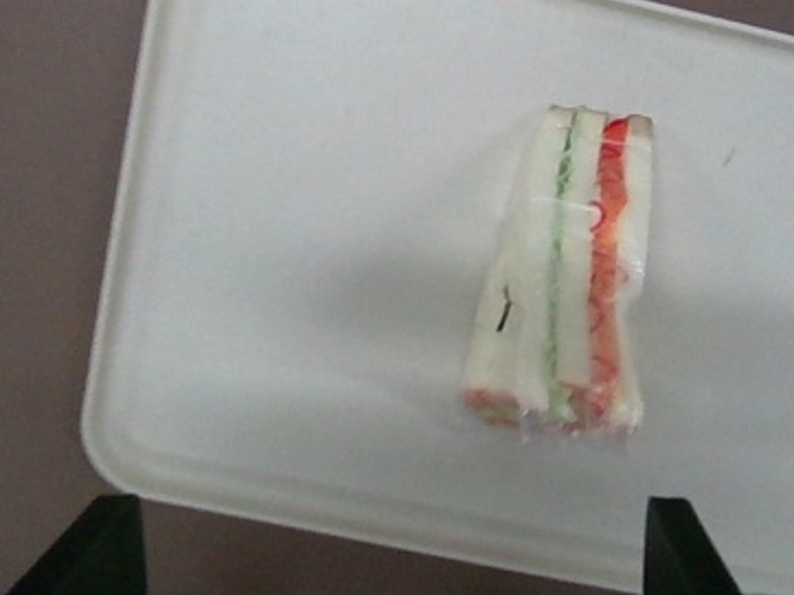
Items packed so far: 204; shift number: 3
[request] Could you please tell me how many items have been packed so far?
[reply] So far, 204 items have been packed.
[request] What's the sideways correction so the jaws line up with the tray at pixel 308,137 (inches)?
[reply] 2.2 inches left.
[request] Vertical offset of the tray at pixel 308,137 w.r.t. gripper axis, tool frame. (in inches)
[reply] 2.3 inches up.
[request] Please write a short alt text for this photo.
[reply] A wrapped sandwich with red and green fillings lies on a white tray, with dark gripper tips at the bottom corners.
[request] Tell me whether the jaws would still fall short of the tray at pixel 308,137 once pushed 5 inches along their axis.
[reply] Yes.
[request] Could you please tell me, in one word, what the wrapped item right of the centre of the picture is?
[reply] Sandwich
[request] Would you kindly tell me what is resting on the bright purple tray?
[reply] The tray is white, not purple.
